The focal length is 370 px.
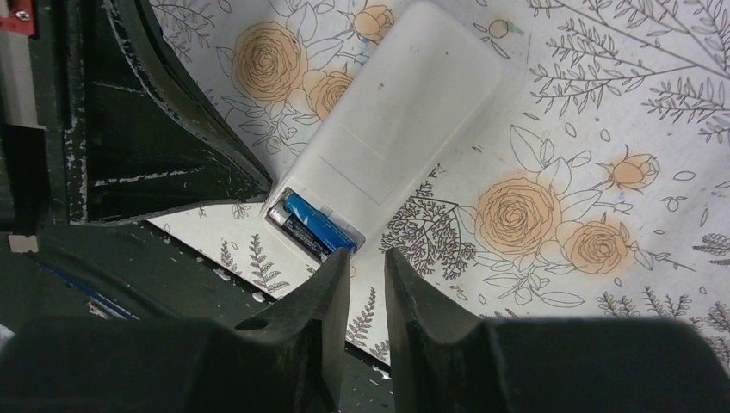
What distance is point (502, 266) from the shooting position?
190mm

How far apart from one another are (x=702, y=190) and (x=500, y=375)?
197 millimetres

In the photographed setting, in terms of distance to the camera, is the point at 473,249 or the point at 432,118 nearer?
the point at 432,118

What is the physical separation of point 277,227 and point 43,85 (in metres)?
0.108

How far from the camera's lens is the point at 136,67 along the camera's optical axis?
0.385 ft

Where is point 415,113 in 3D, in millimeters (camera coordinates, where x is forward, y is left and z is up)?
(164, -21, 43)

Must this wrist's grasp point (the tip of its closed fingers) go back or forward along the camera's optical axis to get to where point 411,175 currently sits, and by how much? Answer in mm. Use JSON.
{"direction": "forward", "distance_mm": 21}

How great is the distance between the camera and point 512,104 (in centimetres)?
17.4

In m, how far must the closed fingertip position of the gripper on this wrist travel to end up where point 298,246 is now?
0.056

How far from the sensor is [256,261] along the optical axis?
21.2 cm

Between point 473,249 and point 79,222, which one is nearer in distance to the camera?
point 79,222

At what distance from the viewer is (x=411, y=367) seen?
6.6cm

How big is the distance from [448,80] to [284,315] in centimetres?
12.3

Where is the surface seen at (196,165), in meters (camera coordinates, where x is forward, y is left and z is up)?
(0.160, 0.074, 0.019)

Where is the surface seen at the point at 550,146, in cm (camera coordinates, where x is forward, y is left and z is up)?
(17.5, -8.6, 3.0)

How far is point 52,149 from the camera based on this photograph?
0.393ft

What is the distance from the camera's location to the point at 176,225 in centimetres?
21.6

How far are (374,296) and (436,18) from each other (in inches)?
5.48

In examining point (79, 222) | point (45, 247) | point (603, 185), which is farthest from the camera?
point (45, 247)

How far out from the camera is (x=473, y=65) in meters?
0.158

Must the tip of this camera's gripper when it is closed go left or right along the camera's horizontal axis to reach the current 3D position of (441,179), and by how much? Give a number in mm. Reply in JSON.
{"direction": "right", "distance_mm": 37}

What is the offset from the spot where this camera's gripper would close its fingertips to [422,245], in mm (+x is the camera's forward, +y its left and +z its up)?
(45, -29, 0)

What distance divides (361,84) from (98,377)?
15.3 centimetres

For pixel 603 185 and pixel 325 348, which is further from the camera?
pixel 603 185

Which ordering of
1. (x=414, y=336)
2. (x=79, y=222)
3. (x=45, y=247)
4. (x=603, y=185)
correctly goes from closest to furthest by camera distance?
(x=414, y=336), (x=79, y=222), (x=603, y=185), (x=45, y=247)

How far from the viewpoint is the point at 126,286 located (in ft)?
0.754

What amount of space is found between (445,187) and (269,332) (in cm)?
13.5
